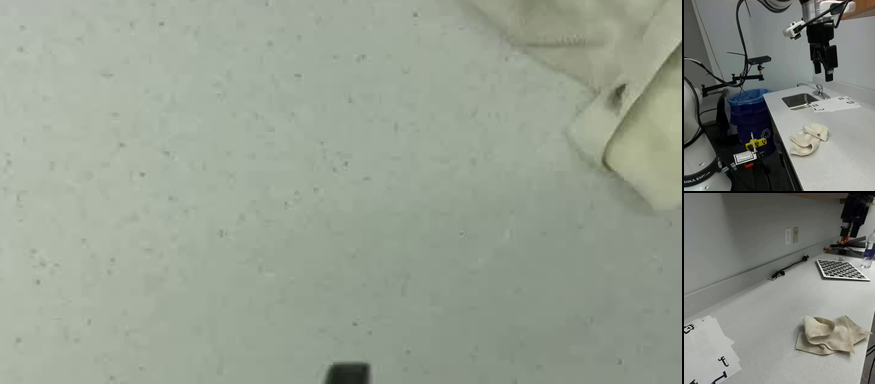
<question>In this picture, how far from the camera is point column 637, row 309 (centimetres)?</question>
<answer>49.9</answer>
<question>Find out if point column 537, row 73 is farther than 26 centimeters from the camera
(yes/no)</question>
<answer>yes</answer>
<question>Please report the distance between the lens and point column 674, row 309. Measure in centimetres.</question>
<answer>49.9</answer>
<question>Point column 367, row 19 closer than 30 centimeters to the lens? (yes/no)</question>
<answer>no</answer>
<question>camera to point column 605, row 8 distance pls
Measure in centimetres.</question>
<answer>44.3</answer>
<question>Report the point-to-point distance between point column 674, row 309 and point column 537, row 73. Measure in centimetres.</question>
<answer>16.4</answer>
<question>Can you tell how far point column 48, row 141 is from the camera (centimetres)?</question>
<answer>46.8</answer>
